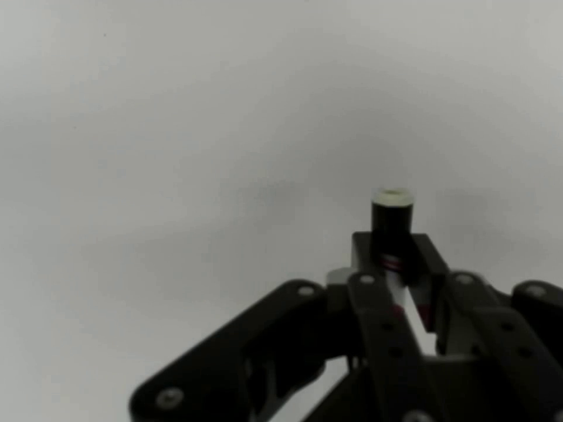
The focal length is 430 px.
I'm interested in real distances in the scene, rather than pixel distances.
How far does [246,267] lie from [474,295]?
0.146 metres

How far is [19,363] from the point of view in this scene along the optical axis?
0.873 feet

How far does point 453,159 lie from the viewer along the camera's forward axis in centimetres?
22.0

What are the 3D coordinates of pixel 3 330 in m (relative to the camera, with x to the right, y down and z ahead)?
(-0.159, 0.069, 0.261)

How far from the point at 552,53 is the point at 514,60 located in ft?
0.061

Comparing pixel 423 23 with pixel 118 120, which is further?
pixel 118 120

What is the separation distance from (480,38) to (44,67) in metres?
0.214

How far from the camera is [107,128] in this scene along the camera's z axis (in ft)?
0.747

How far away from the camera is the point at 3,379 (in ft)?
0.884

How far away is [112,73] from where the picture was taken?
22.0cm

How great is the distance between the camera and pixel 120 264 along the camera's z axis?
0.808 feet

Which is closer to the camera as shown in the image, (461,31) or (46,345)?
(461,31)

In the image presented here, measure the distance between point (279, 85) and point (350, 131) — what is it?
4.3cm

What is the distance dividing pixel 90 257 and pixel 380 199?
0.168 meters

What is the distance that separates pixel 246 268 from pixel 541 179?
0.548ft

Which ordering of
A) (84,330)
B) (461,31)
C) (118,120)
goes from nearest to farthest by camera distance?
(461,31) → (118,120) → (84,330)

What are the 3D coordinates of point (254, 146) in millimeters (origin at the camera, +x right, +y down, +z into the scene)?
(-14, -34, 225)

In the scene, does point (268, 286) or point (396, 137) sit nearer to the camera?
point (396, 137)

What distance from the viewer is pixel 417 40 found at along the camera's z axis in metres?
0.206

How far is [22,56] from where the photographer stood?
22.1 centimetres

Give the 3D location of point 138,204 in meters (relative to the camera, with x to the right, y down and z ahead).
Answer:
(-0.076, -0.003, 0.237)

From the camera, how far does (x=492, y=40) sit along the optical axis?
0.669 feet

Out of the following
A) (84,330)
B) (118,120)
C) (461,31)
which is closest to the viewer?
(461,31)
